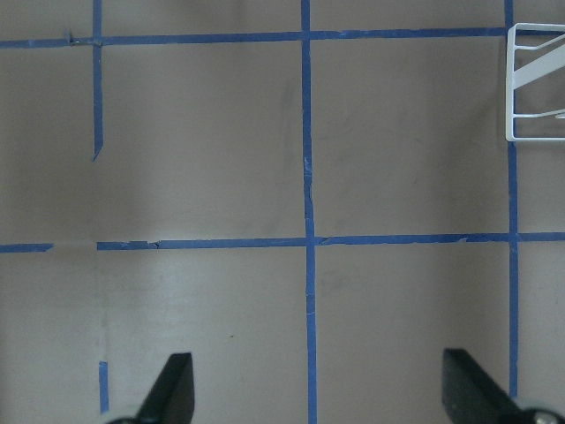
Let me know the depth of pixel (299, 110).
476 millimeters.

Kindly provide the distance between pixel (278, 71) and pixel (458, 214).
266 millimeters.

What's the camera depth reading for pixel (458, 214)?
477 millimeters.

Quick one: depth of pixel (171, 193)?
479 millimeters.

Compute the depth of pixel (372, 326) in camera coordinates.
480 millimeters.

